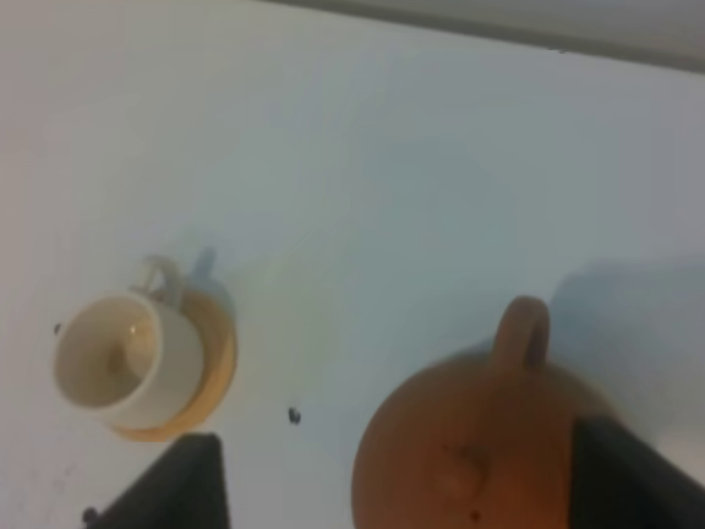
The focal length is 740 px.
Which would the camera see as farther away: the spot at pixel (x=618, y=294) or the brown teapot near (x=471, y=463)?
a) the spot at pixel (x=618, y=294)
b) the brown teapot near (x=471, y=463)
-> a
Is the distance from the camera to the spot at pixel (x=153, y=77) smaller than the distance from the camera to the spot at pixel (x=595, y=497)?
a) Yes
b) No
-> b
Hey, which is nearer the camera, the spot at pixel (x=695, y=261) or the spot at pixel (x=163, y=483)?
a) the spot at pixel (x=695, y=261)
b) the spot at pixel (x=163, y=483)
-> b
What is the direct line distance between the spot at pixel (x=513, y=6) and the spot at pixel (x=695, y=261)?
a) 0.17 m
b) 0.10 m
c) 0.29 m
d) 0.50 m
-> a
